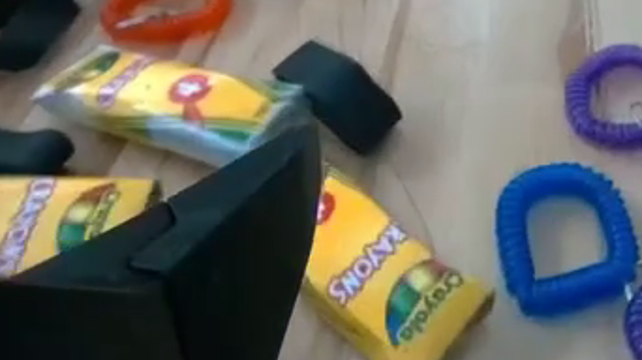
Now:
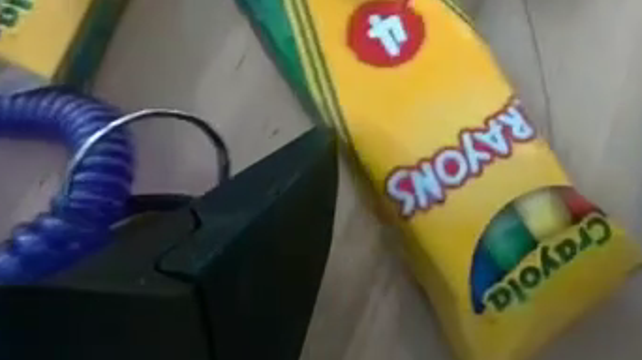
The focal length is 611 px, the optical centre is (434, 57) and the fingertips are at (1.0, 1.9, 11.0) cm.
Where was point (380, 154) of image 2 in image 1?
[321, 274]
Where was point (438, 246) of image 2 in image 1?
[365, 314]
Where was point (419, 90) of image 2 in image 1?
[338, 233]
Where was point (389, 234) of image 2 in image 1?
[341, 332]
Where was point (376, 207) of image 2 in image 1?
[326, 311]
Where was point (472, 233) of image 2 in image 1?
[382, 300]
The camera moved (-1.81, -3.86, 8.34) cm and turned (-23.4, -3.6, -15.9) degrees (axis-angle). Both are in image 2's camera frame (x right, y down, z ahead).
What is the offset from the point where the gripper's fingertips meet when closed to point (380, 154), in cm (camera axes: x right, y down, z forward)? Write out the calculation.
In image 1: (321, 274)
Lens distortion: small
Without the rotation = (321, 274) rotated by (23.4, 3.6, 15.9) degrees = (346, -13)
Parallax in y = -13 - 154 = -167 px
Pixels from centre = -13 - 57 = -70 px
Depth = (focal length * move down - pixels from centre * move ahead) / parallax = (611 * (-3.86) - (-70) * 8.34) / (-167) = (-2358.46 - (-583.8)) / (-167) = -1774.66 / (-167) = 10.6 cm
Right of the camera = (x - centre x) * depth / focal length = (380 - 434) * 10.6 / 611 = -0.9 cm
Down from the camera = (y - centre y) * depth / focal length = (154 - 57) * 10.6 / 611 = 1.7 cm
From the fingertips = (right, down, depth) - fingertips = (-0.9, 1.7, 10.6) - (1.0, 1.9, 11.0) = (-1.9, -0.2, -0.4) cm
Would the fingertips close on that exact spot? yes
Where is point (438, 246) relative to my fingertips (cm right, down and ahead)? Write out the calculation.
In image 1: (365, 314)
Lens distortion: small
Without the rotation = (365, 314) rotated by (23.4, 3.6, 15.9) degrees = (378, 32)
Parallax in y = 32 - 246 = -214 px
Pixels from centre = 32 - 57 = -25 px
Depth = (focal length * move down - pixels from centre * move ahead) / parallax = (611 * (-3.86) - (-25) * 8.34) / (-214) = (-2358.46 - (-208.5)) / (-214) = -2149.96 / (-214) = 10.0 cm
Right of the camera = (x - centre x) * depth / focal length = (438 - 434) * 10.0 / 611 = 0.1 cm
Down from the camera = (y - centre y) * depth / focal length = (246 - 57) * 10.0 / 611 = 3.1 cm
From the fingertips = (right, down, depth) - fingertips = (0.1, 3.1, 10.0) - (1.0, 1.9, 11.0) = (-0.9, 1.2, -1.0) cm
Would the fingertips close on that exact spot? yes
